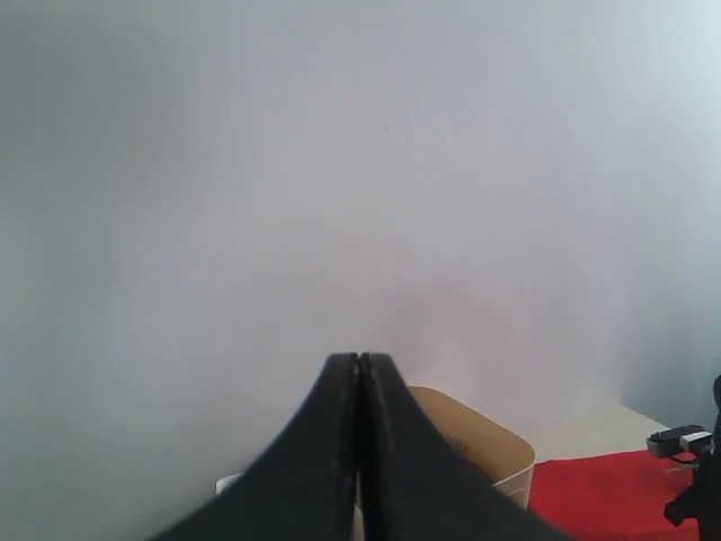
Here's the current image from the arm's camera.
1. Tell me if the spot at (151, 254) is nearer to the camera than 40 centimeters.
no
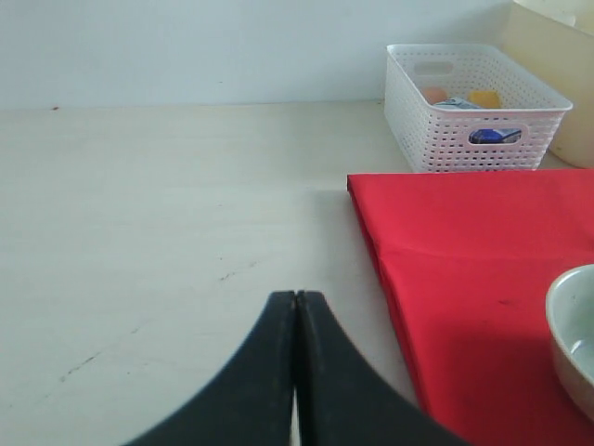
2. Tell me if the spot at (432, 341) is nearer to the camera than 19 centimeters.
no
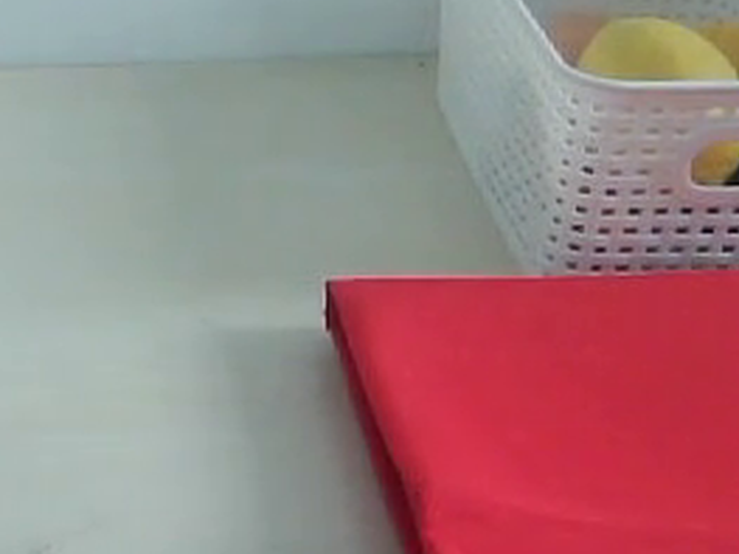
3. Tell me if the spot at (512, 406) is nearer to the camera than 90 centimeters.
yes
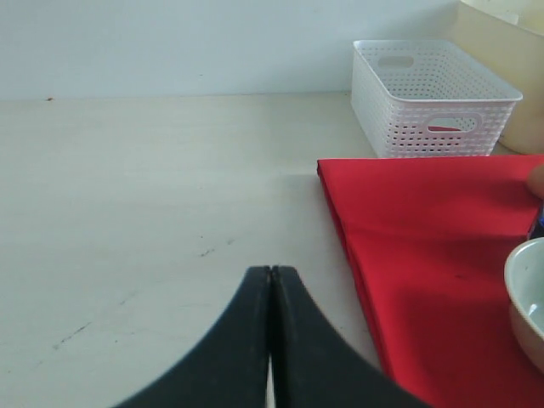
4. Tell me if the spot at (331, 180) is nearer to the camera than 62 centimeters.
yes
